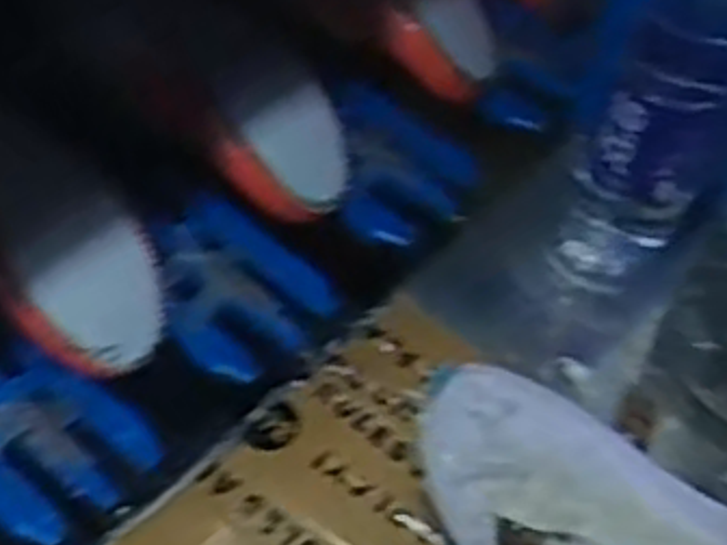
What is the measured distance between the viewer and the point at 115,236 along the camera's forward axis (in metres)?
0.726

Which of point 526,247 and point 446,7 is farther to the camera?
point 446,7

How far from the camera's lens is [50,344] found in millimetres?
686

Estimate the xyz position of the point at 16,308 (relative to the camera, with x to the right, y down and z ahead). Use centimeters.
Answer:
(-19.4, 2.0, 68.5)

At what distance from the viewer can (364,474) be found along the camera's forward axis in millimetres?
634

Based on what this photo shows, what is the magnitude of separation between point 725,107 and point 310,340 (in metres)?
0.268

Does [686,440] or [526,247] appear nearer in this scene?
[686,440]

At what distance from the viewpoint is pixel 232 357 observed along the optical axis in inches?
28.28

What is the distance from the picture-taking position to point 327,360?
2.224ft

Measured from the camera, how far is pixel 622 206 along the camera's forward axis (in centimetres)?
73.1

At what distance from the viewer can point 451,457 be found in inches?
24.49

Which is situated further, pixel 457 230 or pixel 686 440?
pixel 457 230

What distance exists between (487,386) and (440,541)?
0.275 feet

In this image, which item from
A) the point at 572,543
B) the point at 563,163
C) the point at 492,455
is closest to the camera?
the point at 572,543

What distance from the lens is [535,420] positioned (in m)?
0.638

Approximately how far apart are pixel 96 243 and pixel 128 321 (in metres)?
0.053

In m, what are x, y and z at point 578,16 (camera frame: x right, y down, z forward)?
(0.150, -0.178, 0.871)

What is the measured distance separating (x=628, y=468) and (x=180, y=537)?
23.1 centimetres

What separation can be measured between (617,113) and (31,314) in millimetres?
340

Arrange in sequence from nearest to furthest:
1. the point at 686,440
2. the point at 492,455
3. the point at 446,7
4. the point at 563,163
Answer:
the point at 492,455 < the point at 686,440 < the point at 563,163 < the point at 446,7

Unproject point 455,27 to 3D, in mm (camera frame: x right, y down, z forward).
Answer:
(69, -184, 940)

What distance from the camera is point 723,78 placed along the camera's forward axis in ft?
2.262

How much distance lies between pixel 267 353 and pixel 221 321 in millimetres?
38
